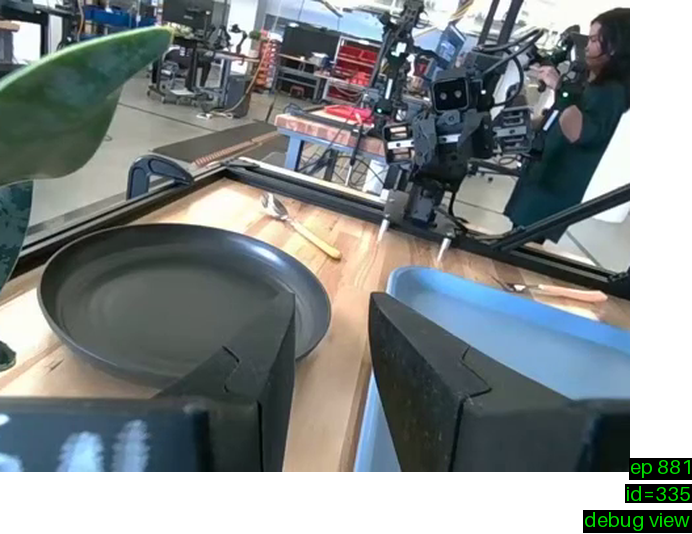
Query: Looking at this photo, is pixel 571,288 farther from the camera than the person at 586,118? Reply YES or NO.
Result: NO
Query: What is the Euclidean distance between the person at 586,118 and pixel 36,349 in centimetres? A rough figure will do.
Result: The straight-line distance between the person at 586,118 and pixel 36,349 is 212 cm.
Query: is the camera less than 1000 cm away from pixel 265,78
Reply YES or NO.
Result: YES
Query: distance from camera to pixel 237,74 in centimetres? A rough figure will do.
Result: Pixel 237,74 lies at roughly 548 cm from the camera.
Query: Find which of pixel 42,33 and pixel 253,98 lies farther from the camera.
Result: Between pixel 42,33 and pixel 253,98, the greater distance from the camera belongs to pixel 253,98.
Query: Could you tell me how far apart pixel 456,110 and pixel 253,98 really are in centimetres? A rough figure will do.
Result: A string stretched from pixel 456,110 to pixel 253,98 would measure 539 cm.
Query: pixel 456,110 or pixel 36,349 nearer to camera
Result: Of pixel 456,110 and pixel 36,349, the camera is closer to pixel 36,349.
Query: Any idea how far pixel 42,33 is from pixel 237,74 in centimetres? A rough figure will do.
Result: Pixel 42,33 and pixel 237,74 are 230 cm apart.
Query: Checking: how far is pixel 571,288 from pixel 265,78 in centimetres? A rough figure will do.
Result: The 3D distance between pixel 571,288 and pixel 265,78 comes to 515 cm.
